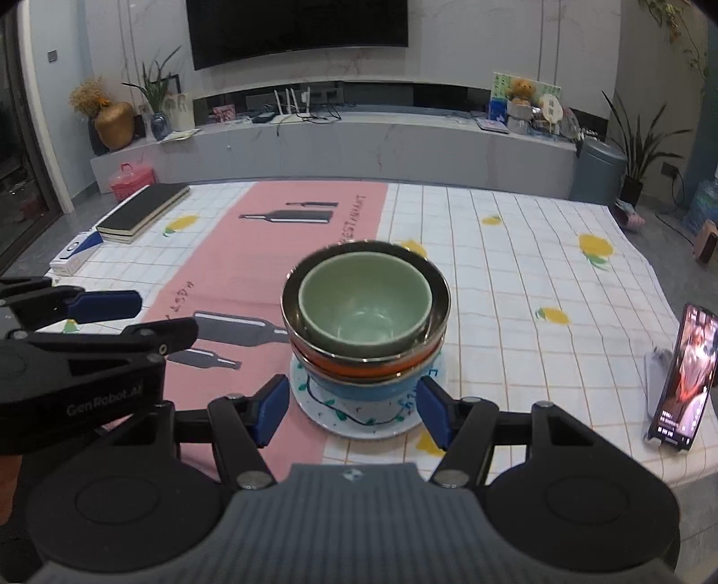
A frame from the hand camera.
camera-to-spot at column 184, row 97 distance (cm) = 166
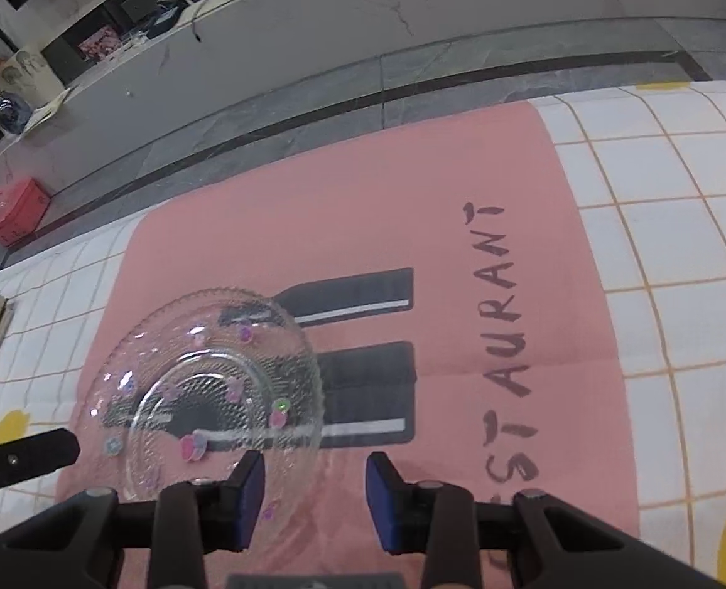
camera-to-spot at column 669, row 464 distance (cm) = 13
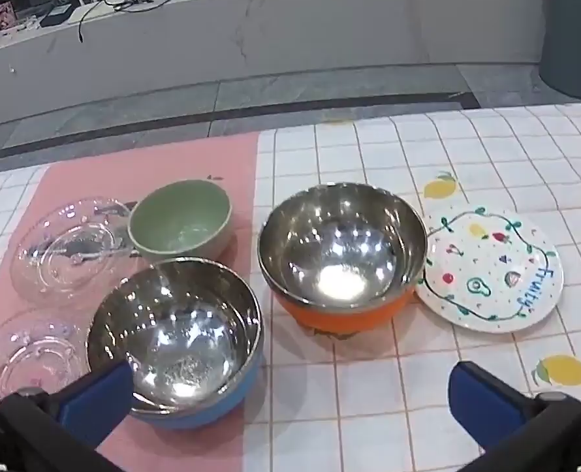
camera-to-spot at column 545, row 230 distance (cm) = 44
